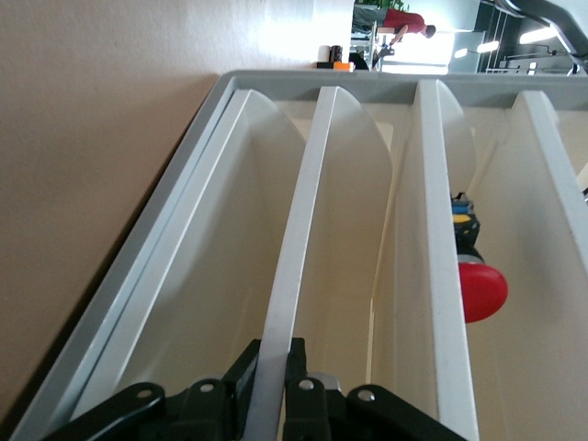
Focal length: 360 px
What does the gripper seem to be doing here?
Gripping a bin divider
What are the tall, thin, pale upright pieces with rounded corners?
Dividers between the slots
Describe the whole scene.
A black gripper is at the edge of a pale bin or rack split into slots by upright dividers. One slot holds an item with a rounded end, and a brown surface lies to the left. A person and bright ceiling lights can be seen in the background.
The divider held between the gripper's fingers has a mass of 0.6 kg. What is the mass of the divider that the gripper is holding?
0.6 kg
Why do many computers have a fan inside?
A fan moves air through the computer to keep its parts from getting too hot.
Based on this photo, what's the distance between pixel (154, 168) and the red cap at (482, 292)? Reply in plain English.
Estimated: 18.4 cm.
What's the distance to the red cap at (482, 292) from the camera position? Reply in plain English.
It's about 16.6 cm away.
